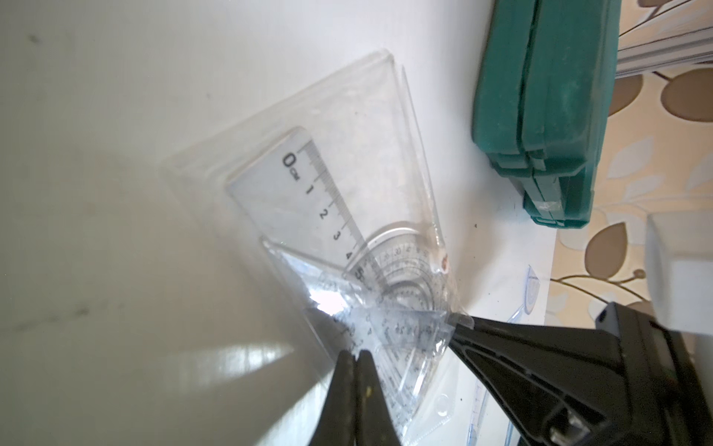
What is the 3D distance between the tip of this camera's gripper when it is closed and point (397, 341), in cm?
3.1

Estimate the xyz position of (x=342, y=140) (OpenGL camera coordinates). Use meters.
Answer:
(-0.005, 0.027, -0.088)

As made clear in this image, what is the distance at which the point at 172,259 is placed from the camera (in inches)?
2.28

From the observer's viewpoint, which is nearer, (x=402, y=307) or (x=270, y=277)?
(x=270, y=277)

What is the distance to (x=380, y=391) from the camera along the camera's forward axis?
0.073 m

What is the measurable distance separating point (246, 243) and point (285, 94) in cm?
4.1

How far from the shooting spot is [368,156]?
0.098m

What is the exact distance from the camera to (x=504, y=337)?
0.532ft

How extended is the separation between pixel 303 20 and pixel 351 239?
6.6 cm

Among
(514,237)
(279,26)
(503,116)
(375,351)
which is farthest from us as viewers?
(514,237)

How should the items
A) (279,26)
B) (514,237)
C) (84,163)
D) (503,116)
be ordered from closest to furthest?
1. (84,163)
2. (279,26)
3. (503,116)
4. (514,237)

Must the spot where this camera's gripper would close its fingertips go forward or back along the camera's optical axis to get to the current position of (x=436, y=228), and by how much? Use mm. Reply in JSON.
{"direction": "forward", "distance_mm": 45}

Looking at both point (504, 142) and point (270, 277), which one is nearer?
point (270, 277)

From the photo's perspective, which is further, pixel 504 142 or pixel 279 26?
pixel 504 142

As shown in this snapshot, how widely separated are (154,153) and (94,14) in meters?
0.023

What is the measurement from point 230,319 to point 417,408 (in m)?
0.132

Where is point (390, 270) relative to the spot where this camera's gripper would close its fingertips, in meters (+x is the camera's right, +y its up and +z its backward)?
(0.016, 0.030, -0.017)

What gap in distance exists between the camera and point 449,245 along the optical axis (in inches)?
6.22

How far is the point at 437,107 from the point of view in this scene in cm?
12.9

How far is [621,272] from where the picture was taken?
483mm

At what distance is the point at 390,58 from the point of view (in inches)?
3.87

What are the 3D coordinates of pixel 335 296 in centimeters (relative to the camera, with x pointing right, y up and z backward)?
(-0.7, -2.5, -9.1)

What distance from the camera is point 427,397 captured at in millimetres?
159

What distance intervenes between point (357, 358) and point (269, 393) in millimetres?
31

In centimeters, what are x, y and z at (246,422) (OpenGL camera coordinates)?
(-3.4, -5.8, -7.7)

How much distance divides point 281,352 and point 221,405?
0.065 ft

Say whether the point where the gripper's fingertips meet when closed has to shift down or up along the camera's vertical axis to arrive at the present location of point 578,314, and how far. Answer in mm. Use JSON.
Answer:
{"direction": "down", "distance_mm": 135}
